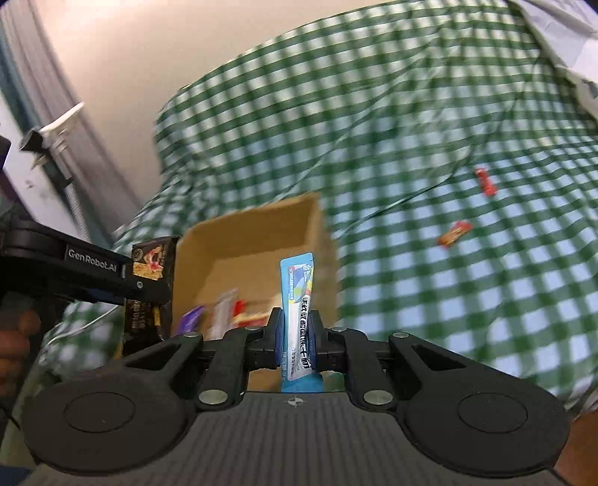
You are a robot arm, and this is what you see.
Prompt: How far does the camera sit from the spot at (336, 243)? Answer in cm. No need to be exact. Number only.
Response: 55

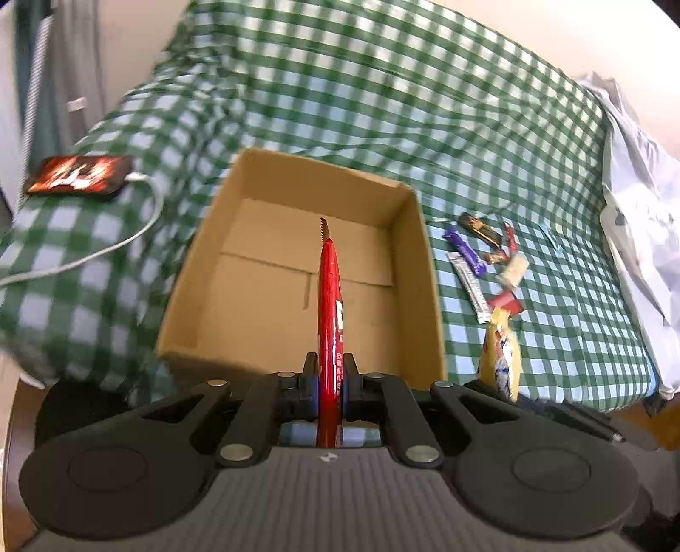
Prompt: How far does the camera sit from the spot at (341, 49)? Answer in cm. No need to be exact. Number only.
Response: 55

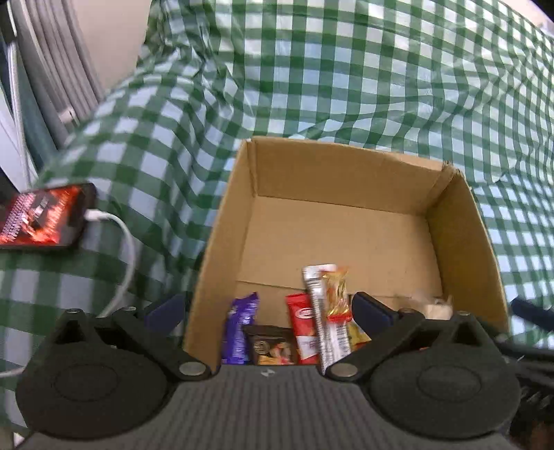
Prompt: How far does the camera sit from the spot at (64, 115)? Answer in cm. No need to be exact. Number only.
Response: 45

